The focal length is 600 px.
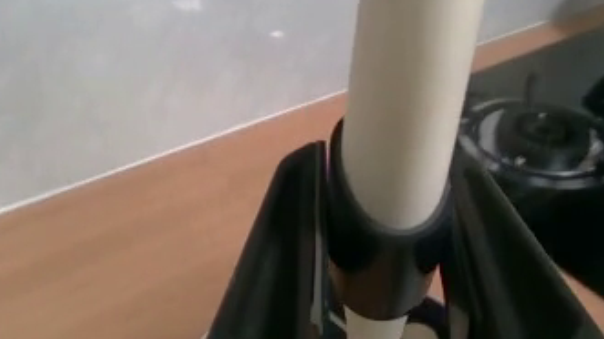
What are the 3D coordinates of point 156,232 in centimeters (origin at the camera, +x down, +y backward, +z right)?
(6.5, -62.6, -15.1)

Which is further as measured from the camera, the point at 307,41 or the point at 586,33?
the point at 586,33

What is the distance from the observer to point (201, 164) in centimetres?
73.4

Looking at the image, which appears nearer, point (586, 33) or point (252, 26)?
point (252, 26)

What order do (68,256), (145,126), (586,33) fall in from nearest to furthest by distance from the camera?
(68,256), (145,126), (586,33)

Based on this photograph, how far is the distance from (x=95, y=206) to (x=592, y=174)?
56.4 centimetres

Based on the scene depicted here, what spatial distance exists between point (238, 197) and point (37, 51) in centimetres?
25.3

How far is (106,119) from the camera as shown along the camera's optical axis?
703 millimetres

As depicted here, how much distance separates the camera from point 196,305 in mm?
540

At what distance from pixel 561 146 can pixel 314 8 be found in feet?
1.182

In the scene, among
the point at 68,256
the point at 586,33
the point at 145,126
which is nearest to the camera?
the point at 68,256

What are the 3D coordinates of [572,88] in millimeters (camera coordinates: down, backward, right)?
(-123, -883, 408)

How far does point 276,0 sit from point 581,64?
0.530m

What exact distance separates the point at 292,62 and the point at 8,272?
1.415ft

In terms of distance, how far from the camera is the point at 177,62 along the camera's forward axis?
0.719 meters

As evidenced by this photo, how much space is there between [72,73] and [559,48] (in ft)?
2.542

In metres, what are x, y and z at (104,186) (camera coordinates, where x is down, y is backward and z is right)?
(0.020, -0.696, -0.225)

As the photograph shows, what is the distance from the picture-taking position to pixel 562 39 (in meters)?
1.048

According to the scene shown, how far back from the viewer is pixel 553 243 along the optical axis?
580 mm

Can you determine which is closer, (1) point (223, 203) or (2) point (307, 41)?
(1) point (223, 203)

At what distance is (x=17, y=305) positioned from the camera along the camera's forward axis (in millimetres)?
547

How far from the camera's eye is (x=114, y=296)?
0.552m

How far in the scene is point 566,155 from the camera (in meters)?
0.702
